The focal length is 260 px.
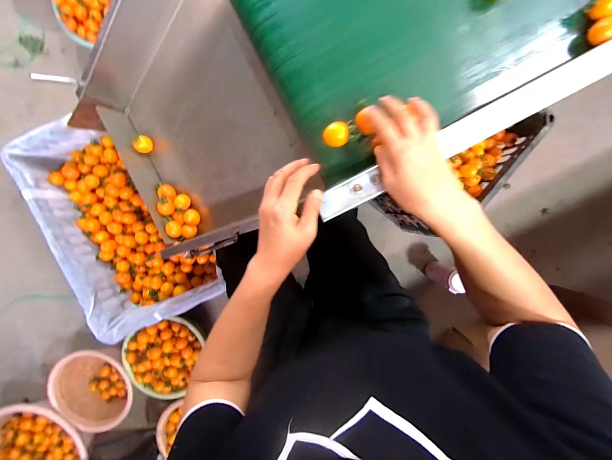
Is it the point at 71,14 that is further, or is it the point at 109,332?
the point at 71,14

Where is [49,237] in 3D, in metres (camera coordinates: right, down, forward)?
(-0.574, 0.017, 0.586)

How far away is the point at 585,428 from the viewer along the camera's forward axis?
0.183m

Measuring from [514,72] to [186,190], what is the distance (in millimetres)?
585

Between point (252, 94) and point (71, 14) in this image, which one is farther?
point (71, 14)

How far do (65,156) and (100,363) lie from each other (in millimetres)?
709

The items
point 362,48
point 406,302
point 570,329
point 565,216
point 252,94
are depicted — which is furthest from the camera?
point 565,216

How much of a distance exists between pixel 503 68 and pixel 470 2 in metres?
0.101

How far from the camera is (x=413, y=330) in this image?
0.447 metres

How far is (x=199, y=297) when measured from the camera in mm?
605

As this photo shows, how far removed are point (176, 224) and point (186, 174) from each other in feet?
0.337

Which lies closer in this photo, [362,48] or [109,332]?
[362,48]

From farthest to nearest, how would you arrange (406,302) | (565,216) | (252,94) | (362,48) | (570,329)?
1. (565,216)
2. (406,302)
3. (252,94)
4. (362,48)
5. (570,329)

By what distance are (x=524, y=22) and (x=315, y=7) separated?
0.964ft

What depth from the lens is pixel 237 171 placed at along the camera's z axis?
0.465 metres

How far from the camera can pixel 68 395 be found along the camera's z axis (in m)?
0.843

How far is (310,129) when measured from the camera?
1.202 feet

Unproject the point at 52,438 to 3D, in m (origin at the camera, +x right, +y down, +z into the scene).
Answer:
(-0.818, 0.672, 0.845)

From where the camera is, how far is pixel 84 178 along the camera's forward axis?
65.5 cm

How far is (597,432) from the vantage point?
17.9 cm

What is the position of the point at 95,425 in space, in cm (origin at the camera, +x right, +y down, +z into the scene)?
(-68.5, 63.6, 85.2)

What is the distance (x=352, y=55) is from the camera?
364 mm

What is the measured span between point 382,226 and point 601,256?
747 mm
